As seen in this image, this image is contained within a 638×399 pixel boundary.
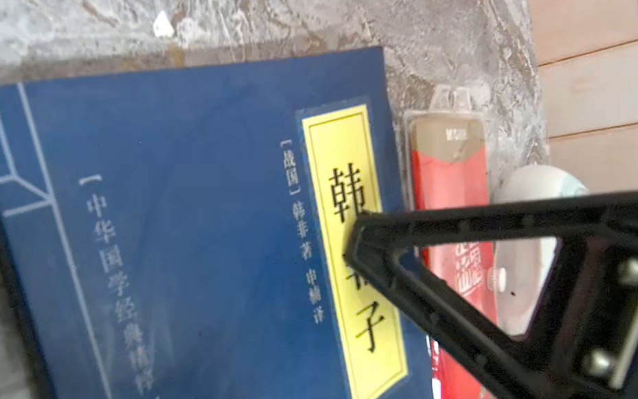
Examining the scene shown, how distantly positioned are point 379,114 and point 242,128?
63mm

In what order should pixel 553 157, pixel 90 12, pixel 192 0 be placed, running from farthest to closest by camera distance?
pixel 553 157 → pixel 192 0 → pixel 90 12

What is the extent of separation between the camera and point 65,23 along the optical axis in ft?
0.308

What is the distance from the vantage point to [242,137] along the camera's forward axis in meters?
0.120

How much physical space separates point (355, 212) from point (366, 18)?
8.1 cm

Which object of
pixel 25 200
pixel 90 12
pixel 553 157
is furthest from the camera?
pixel 553 157

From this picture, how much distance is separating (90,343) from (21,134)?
39mm

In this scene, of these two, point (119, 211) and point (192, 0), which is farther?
point (192, 0)

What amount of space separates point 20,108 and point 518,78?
1.132ft

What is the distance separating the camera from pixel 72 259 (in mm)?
82

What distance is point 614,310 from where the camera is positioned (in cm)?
12.2

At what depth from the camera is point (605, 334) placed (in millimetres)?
122

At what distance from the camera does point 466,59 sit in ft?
0.924

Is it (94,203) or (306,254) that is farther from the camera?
(306,254)

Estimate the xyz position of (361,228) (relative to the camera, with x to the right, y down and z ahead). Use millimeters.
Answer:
(12, 9, 150)

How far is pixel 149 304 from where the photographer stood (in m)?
0.094

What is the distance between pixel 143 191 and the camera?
0.096 m

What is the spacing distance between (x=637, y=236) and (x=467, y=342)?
1.79 inches

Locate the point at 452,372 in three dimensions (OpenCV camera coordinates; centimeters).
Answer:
(5.9, 7.5, 22.4)

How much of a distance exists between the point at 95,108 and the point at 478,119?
22.4cm

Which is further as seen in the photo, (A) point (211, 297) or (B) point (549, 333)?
(B) point (549, 333)

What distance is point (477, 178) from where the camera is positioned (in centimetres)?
26.4

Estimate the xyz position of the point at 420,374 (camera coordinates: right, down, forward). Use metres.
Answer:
(0.036, 0.062, 0.181)
